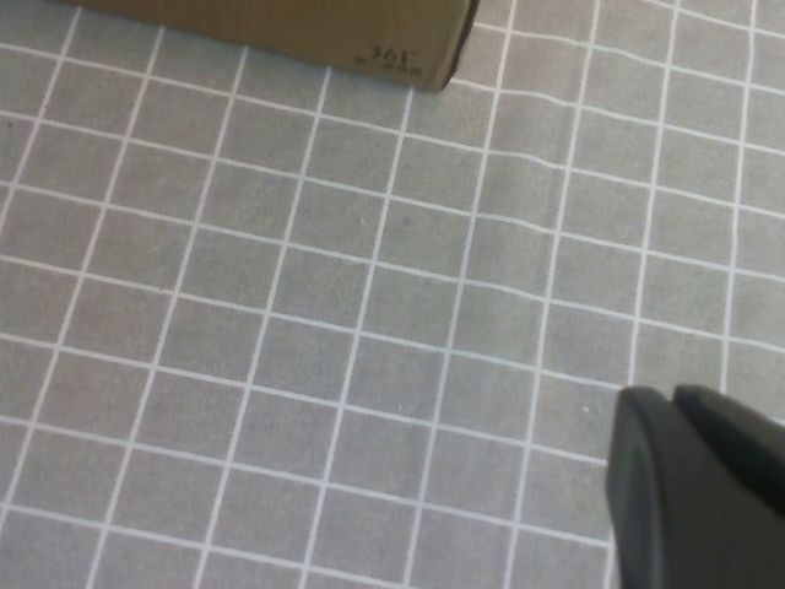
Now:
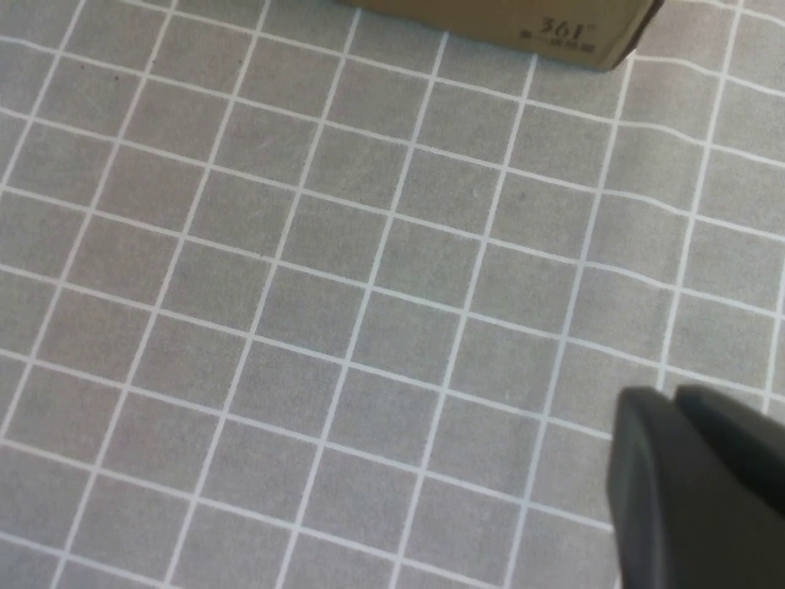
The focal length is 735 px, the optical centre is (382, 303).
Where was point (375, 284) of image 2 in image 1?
[273, 310]
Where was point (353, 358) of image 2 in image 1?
[255, 381]
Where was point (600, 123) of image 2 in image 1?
[472, 152]
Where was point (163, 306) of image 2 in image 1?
[65, 343]
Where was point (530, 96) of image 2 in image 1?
[408, 129]
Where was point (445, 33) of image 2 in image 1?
[327, 72]
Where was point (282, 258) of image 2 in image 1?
[182, 290]
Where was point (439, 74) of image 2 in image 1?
[324, 111]
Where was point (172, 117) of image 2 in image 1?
[67, 159]
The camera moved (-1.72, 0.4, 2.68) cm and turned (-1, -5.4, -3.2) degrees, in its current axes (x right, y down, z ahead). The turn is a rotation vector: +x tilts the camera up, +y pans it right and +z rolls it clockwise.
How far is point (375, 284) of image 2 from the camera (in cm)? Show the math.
In image 1: (273, 310)
Lens distortion: small
Without the rotation = (273, 310) rotated by (1, 5.4, 3.2) degrees = (343, 293)
Parallax in x = 343 − 375 = -32 px
Pixels from centre = 343 − 382 = -39 px
Depth = (focal length × move right − pixels from centre × move ahead) ÷ parallax = (735 × (-1.72) − (-39) × 2.68) ÷ (-32) = (-1264.2 − (-104.52)) ÷ (-32) = -1159.68 ÷ (-32) = 36.2 cm
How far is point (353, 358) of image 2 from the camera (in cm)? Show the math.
In image 1: (255, 381)
Lens distortion: small
Without the rotation = (255, 381) rotated by (1, 5.4, 3.2) degrees = (322, 362)
Parallax in x = 322 − 353 = -31 px
Pixels from centre = 322 − 382 = -60 px
Depth = (focal length × move right − pixels from centre × move ahead) ÷ parallax = (735 × (-1.72) − (-60) × 2.68) ÷ (-31) = (-1264.2 − (-160.8)) ÷ (-31) = -1103.4 ÷ (-31) = 35.6 cm
